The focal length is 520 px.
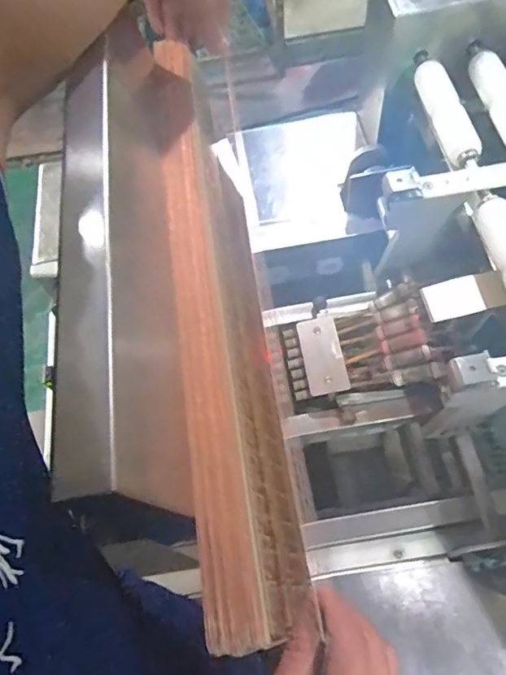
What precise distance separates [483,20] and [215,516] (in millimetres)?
807

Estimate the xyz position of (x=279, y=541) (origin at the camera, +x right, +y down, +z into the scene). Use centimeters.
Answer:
(2.5, 19.5, 49.5)

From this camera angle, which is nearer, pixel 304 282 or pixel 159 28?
pixel 159 28

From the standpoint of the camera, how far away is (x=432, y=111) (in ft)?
2.454

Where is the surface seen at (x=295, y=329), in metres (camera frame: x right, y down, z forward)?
(0.064, -0.012, 0.777)

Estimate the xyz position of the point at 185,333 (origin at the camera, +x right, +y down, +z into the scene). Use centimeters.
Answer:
(-5.5, -0.3, 42.2)

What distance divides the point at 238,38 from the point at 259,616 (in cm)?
242.4

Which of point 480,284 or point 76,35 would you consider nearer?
point 76,35

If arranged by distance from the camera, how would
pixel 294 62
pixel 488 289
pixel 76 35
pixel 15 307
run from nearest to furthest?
pixel 15 307 → pixel 76 35 → pixel 488 289 → pixel 294 62

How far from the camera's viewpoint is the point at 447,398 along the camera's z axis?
0.575 meters

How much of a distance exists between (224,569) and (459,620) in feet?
1.398

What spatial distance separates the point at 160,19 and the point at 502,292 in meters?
0.519

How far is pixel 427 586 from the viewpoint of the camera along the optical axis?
63.4cm

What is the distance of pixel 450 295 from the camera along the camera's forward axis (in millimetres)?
659

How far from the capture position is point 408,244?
75.3cm

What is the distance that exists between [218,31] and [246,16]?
1.911m

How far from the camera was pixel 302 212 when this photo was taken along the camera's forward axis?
925 millimetres

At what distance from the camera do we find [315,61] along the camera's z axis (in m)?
2.141

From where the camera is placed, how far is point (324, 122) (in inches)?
39.68

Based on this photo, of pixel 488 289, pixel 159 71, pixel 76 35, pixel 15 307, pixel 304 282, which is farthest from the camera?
pixel 304 282

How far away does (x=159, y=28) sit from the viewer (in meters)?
0.607

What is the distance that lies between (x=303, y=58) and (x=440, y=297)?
185.4 cm

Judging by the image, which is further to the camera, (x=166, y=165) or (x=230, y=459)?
(x=166, y=165)
